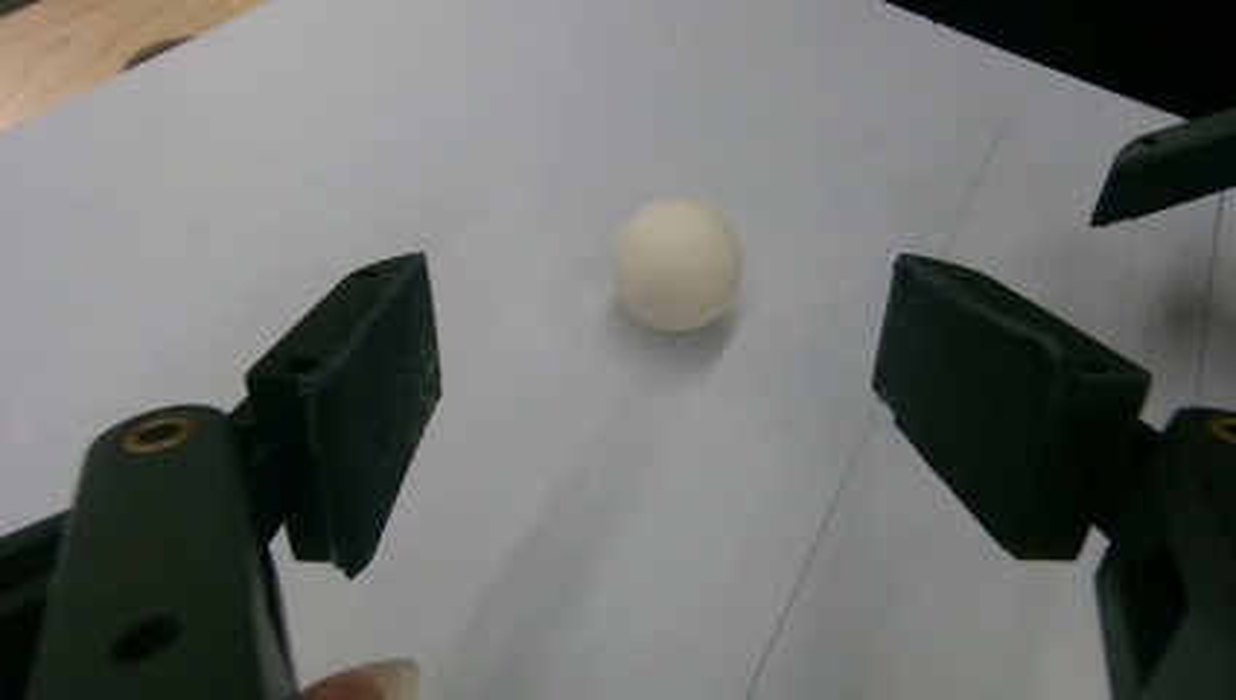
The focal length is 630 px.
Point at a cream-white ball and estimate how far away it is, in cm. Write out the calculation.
Pixel: (680, 249)
Opposite edges: (677, 199), (677, 328)
Size in the image = 328 - 199 = 129 px
Actual size ~ 3.7 cm
Distance from the camera = focal length * actual size / size in the image = 630 * 3.7 / 129 = 18.1 cm
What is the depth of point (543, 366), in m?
0.193
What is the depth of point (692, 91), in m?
0.276
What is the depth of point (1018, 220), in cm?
25.6
